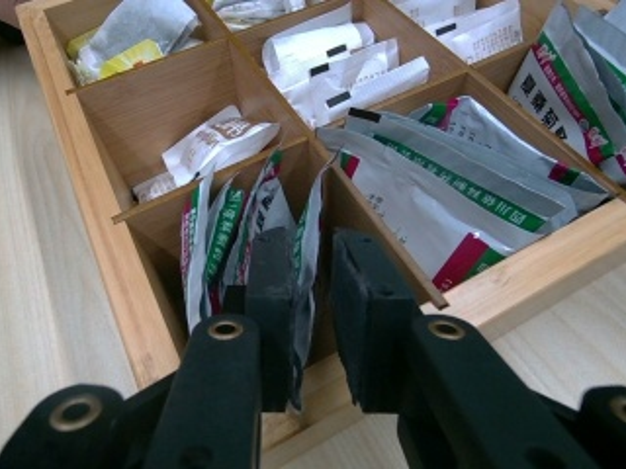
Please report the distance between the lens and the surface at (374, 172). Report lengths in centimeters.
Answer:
15.0
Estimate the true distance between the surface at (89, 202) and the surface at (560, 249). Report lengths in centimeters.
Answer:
14.3
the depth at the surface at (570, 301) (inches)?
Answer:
7.9
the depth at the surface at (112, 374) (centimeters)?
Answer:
17.5
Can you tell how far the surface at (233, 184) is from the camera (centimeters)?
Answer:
13.9
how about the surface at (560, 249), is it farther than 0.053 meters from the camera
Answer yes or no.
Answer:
Yes
